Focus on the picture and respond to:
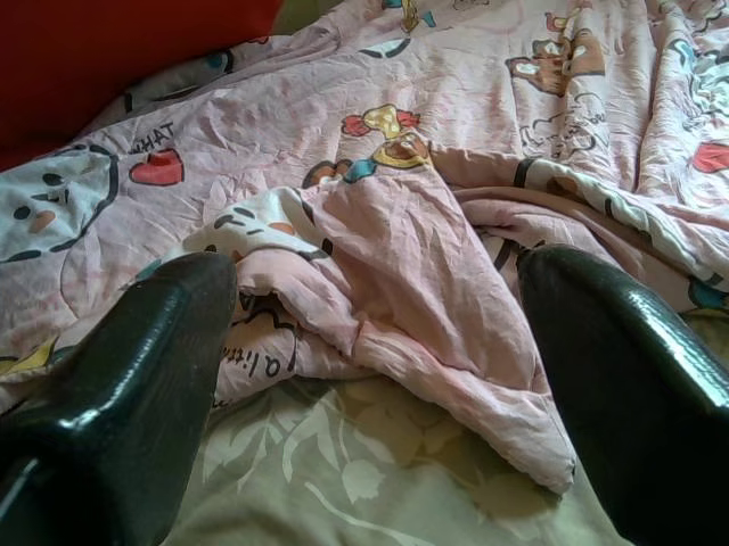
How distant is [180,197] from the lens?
532mm

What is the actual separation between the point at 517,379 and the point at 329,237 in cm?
20.1

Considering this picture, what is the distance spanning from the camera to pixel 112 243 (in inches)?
18.85

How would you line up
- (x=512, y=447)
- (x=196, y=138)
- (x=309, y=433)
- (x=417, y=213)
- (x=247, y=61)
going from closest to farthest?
1. (x=512, y=447)
2. (x=309, y=433)
3. (x=417, y=213)
4. (x=196, y=138)
5. (x=247, y=61)

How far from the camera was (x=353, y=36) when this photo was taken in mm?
775

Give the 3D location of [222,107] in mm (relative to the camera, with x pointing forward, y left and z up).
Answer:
(612, 186, 217)

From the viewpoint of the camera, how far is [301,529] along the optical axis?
0.298m

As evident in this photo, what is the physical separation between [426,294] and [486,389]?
0.083 metres

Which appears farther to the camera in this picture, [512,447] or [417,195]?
[417,195]

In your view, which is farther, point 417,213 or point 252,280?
point 417,213

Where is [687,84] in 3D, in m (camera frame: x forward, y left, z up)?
(0.638, -0.466, 0.261)

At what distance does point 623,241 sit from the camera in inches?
14.75

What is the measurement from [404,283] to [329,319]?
0.215ft

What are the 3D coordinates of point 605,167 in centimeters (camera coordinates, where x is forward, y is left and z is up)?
(49.7, -27.1, 11.1)

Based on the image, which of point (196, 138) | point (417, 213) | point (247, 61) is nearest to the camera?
point (417, 213)

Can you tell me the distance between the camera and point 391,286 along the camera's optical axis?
0.368m

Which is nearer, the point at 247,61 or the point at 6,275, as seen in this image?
the point at 6,275

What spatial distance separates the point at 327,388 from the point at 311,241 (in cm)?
13.7

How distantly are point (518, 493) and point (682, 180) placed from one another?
0.398m

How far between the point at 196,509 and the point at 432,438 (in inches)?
6.85

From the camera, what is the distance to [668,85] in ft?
2.039

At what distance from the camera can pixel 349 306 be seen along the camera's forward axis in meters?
0.375

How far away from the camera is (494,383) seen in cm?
32.2
